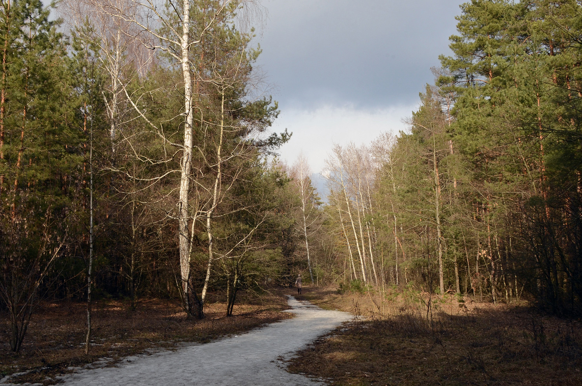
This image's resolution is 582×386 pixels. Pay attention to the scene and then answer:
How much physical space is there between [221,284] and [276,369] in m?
10.8

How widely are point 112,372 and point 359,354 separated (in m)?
5.09

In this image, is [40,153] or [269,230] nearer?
[40,153]

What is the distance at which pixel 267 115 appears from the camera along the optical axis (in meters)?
19.0

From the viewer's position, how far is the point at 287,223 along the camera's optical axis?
65.4 ft

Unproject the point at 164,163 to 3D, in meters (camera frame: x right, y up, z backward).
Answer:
(-6.10, 1.40, -17.33)

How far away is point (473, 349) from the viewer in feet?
27.3

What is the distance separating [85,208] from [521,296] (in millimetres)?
20745

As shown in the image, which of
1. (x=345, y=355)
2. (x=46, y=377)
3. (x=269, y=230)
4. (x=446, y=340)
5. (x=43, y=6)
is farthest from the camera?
(x=269, y=230)

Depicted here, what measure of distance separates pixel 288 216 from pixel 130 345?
18111mm

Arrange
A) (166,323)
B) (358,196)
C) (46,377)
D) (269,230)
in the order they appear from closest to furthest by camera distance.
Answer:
(46,377)
(166,323)
(269,230)
(358,196)

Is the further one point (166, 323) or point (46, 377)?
point (166, 323)

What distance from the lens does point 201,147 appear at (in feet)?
54.7

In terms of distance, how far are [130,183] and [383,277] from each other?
1458 cm

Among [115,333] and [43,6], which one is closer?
[115,333]

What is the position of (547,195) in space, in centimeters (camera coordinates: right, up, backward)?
(1007, -11, -1419)

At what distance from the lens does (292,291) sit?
36427 mm

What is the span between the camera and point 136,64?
26725 mm

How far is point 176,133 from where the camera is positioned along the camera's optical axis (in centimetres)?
1671

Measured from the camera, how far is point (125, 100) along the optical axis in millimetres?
16591

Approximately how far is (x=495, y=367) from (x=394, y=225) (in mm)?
20732

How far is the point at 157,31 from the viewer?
590 inches

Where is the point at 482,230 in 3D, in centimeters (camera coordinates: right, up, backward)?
(954, -185, -1793)
